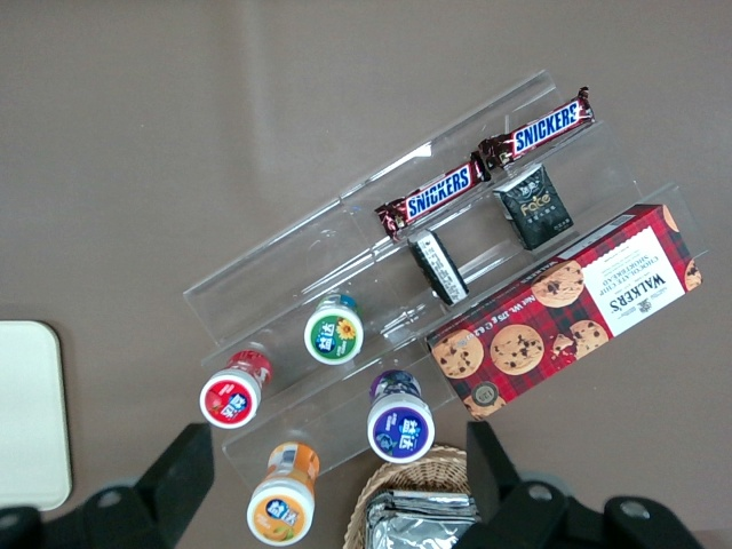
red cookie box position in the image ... <572, 310>
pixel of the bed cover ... bed cover not found
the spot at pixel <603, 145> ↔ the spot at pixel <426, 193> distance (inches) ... 10
